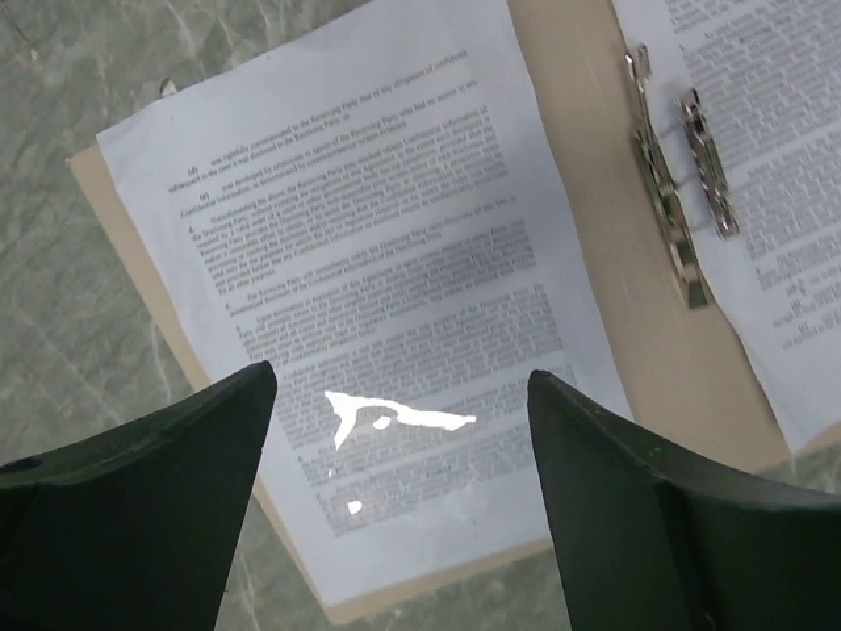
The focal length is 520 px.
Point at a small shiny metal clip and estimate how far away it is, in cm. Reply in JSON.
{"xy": [661, 187], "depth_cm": 25.4}
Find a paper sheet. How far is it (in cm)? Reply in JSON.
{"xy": [358, 226], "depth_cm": 26.2}
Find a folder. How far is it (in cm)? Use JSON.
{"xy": [693, 391], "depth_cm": 27.9}
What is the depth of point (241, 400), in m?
0.124
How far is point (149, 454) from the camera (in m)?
0.083
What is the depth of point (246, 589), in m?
0.316
